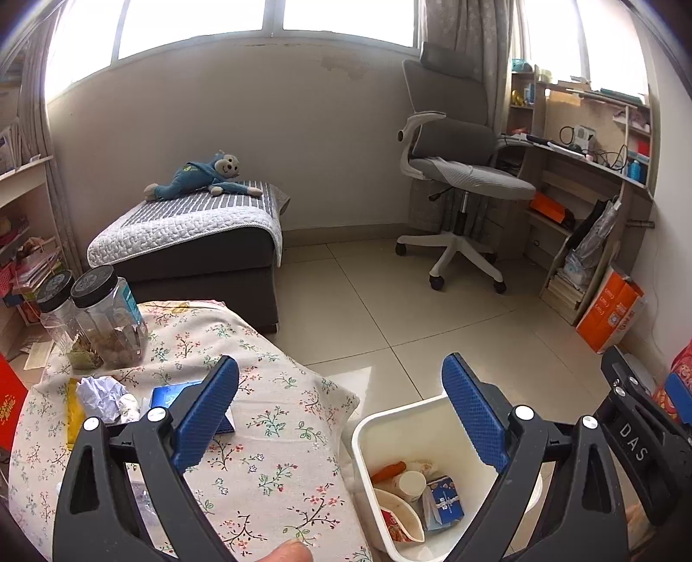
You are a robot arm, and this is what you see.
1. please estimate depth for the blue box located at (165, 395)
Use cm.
Roughly 26.8 centimeters
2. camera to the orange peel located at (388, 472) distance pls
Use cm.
Roughly 39.4 centimeters
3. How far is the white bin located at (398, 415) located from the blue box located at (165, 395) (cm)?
Roughly 30.8 centimeters
